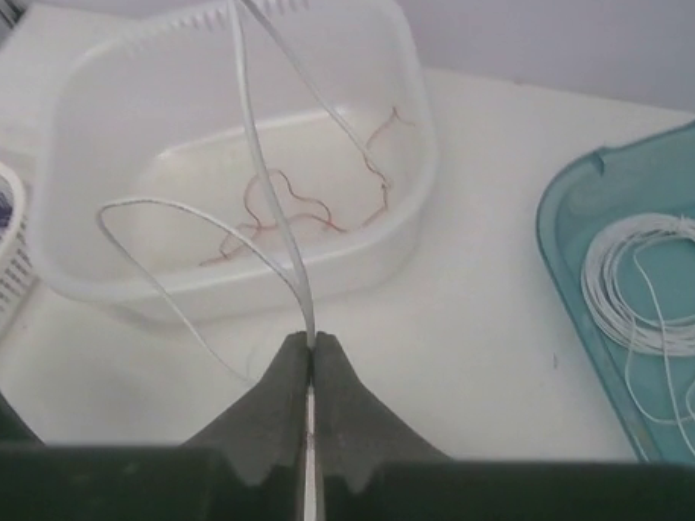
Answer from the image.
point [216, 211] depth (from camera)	63 cm
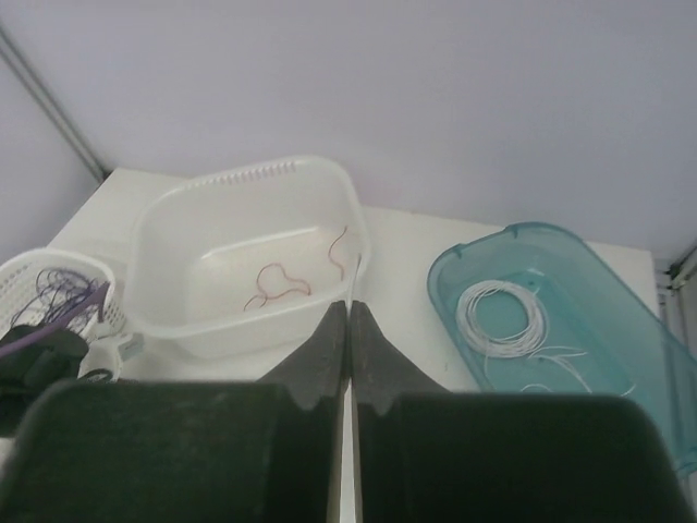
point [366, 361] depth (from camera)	9 cm
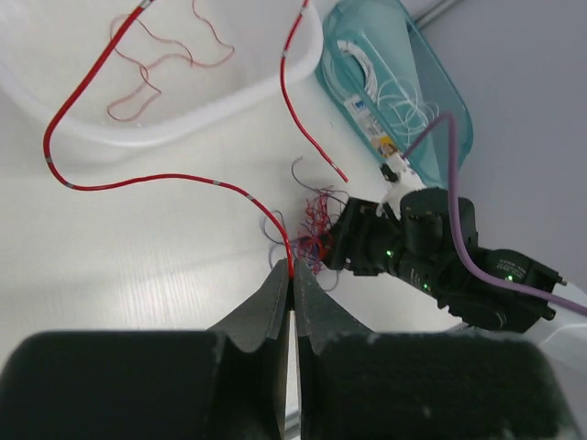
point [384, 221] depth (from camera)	44 cm
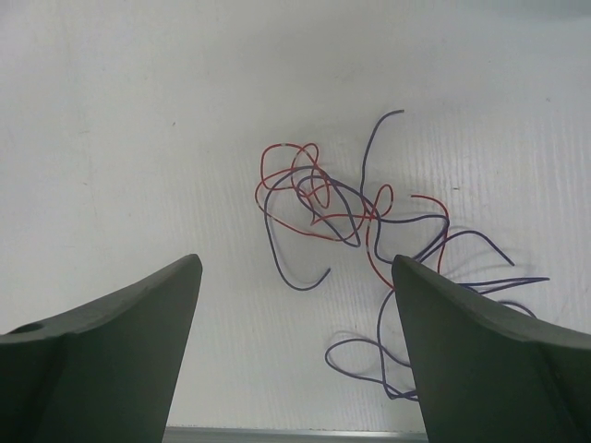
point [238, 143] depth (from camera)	27 cm
